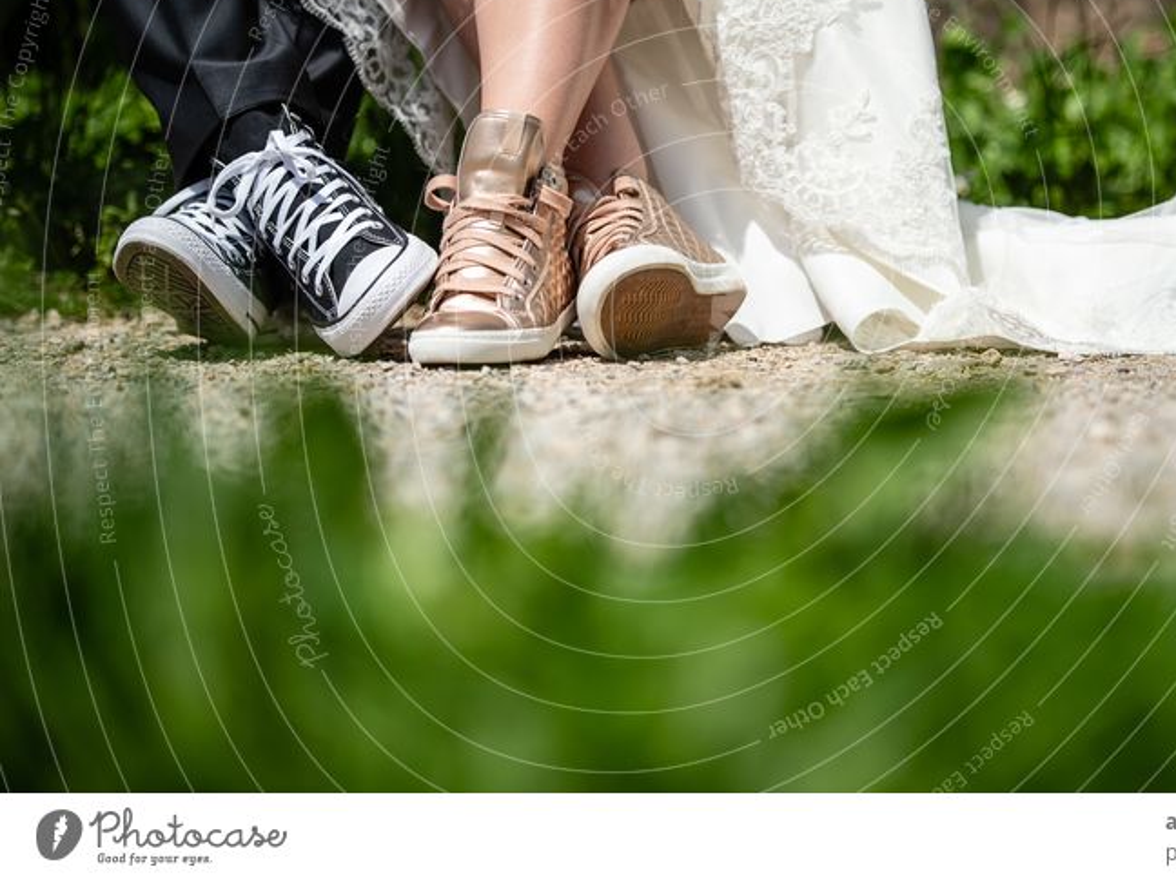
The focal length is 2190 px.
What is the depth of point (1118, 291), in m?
1.479
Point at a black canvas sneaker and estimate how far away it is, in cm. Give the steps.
Location: (325, 236)
Edges: (253, 153), (396, 320)
Size in the image = √((396 − 253)² + (320 − 153)²) = 220 px
Physical size ≈ 13.7 cm
Depth = focal length × physical size ÷ size in the image = 2190 × 13.7 ÷ 220 = 136.4 cm
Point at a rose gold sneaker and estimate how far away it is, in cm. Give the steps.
Location: (498, 251)
Edges: (483, 363), (514, 113)
Size in the image = √((514 − 483)² + (363 − 113)²) = 252 px
Physical size ≈ 15.3 cm
Depth = focal length × physical size ÷ size in the image = 2190 × 15.3 ÷ 252 = 133.0 cm
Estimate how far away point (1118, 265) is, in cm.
151.2
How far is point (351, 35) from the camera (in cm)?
145.3
